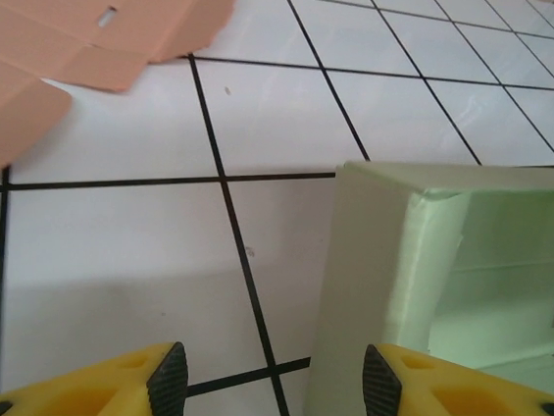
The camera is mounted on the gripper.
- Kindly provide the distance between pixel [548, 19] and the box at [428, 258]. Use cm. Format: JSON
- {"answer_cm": 60.8}
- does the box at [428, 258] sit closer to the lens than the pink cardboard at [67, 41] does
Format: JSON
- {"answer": true}
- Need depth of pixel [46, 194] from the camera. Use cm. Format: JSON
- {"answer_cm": 17.2}
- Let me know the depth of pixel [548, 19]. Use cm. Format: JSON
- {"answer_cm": 53.4}
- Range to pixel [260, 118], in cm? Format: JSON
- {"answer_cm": 24.4}
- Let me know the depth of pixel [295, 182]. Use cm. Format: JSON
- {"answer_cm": 22.4}
